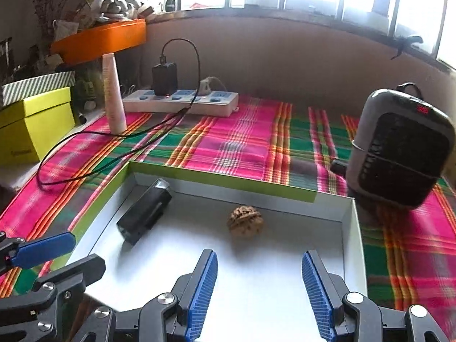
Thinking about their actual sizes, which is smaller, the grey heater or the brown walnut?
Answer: The brown walnut
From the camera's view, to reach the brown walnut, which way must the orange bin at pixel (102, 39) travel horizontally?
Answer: Right
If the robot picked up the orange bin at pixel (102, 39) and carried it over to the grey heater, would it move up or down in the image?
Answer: Down
